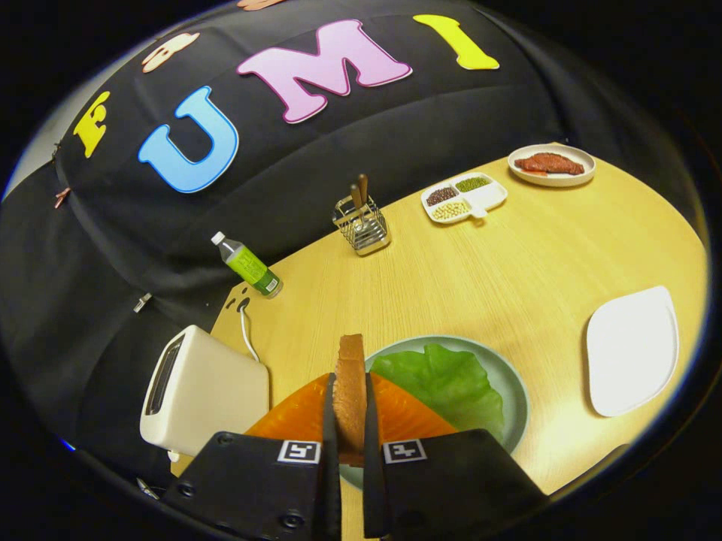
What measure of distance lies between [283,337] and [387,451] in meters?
0.383

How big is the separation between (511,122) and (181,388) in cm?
91.4

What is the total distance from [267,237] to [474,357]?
0.660 meters

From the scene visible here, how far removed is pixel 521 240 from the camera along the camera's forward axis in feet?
0.973

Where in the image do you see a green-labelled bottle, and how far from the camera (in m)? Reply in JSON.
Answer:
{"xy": [250, 266], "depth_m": 0.520}

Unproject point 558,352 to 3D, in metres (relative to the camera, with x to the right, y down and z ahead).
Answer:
(0.194, 0.089, 0.169)

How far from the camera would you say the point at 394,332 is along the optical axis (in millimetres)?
302

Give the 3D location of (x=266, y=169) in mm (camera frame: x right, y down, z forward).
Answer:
(-240, -302, 554)

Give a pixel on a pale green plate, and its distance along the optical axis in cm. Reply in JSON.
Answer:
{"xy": [517, 390], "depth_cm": 15.7}

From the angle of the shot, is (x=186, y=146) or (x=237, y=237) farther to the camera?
(x=237, y=237)

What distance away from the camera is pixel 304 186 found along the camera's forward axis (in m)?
0.599

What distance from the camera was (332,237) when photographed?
24.85 inches

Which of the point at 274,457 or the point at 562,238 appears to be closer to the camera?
the point at 274,457

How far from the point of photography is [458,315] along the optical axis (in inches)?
10.66

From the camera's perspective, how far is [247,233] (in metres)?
0.680

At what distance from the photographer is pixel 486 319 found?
0.809 feet

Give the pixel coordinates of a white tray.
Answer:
(632,350)

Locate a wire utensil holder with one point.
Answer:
[361,225]

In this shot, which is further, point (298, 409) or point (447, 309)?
point (447, 309)

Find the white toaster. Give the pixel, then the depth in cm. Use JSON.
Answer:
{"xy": [204, 390], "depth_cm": 20.2}

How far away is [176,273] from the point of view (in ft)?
2.456

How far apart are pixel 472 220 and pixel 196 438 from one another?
0.519 metres
